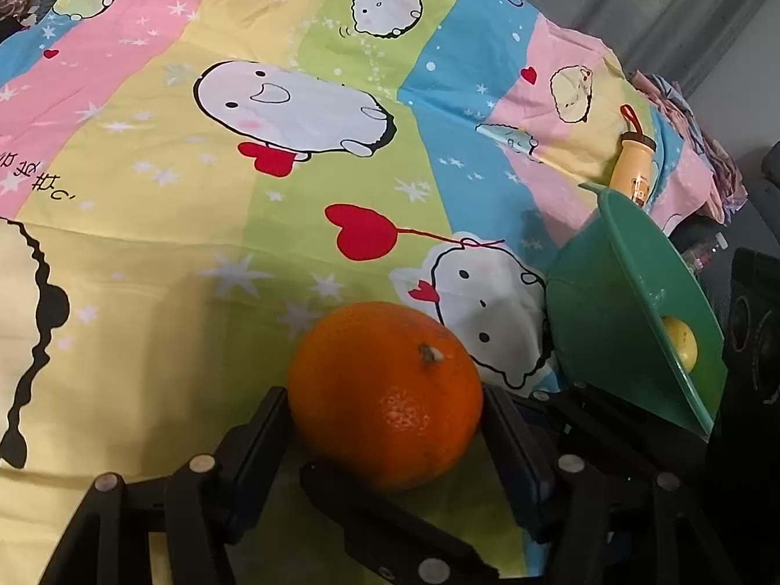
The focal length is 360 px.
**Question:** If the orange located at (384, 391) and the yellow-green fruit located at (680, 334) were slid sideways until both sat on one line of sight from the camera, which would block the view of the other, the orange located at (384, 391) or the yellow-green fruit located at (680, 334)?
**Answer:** the orange

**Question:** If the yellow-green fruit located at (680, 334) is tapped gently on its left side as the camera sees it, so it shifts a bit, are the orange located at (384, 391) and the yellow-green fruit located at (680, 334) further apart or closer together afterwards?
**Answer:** further apart

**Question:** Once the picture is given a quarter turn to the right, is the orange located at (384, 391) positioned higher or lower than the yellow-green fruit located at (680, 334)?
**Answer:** higher

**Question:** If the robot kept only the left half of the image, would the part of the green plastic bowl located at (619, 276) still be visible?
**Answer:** no

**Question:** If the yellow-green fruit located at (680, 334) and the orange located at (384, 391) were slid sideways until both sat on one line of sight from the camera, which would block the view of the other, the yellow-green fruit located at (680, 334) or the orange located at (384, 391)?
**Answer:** the orange

